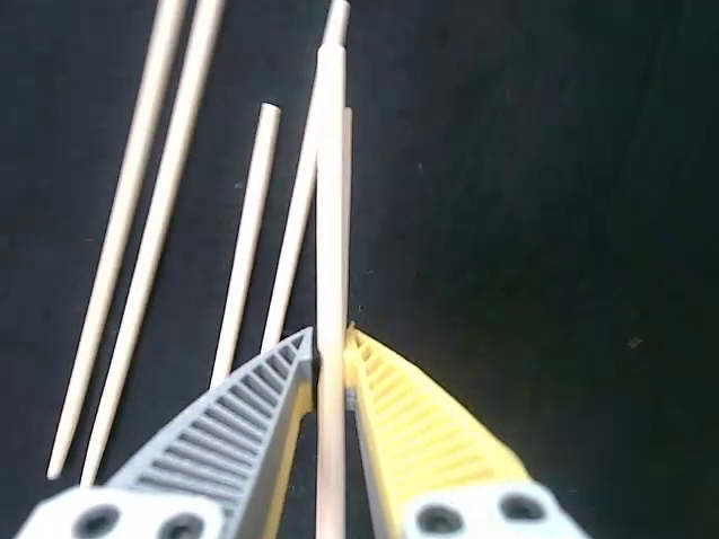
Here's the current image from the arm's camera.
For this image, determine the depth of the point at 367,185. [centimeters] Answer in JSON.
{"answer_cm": 19.0}
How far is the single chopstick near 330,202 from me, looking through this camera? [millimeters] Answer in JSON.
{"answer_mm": 136}
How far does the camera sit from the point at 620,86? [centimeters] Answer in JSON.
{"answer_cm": 18.0}
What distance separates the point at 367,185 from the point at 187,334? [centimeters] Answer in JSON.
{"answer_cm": 9.1}
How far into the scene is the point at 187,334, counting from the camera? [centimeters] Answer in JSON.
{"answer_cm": 20.0}
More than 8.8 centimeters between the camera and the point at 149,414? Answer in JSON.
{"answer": true}
